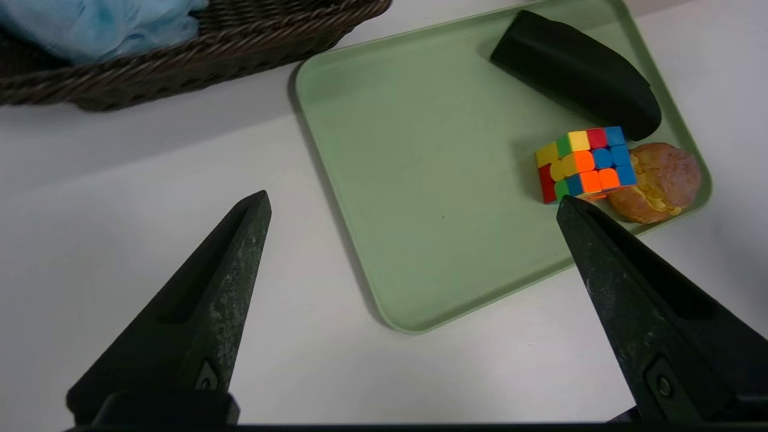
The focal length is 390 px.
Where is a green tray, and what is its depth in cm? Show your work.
Pixel: (430, 126)
Endpoints: (415, 31), (515, 291)
Size in the image = √((515 − 415)² + (291 − 31)²) = 279 px
Actual size ≈ 27.2 cm
Depth = focal length × actual size / size in the image = 390 × 27.2 / 279 = 38.0 cm
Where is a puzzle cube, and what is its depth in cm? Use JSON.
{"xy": [582, 161], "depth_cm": 33.0}
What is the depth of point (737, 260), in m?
0.403
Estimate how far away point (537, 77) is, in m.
0.384
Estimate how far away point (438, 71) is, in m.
0.388
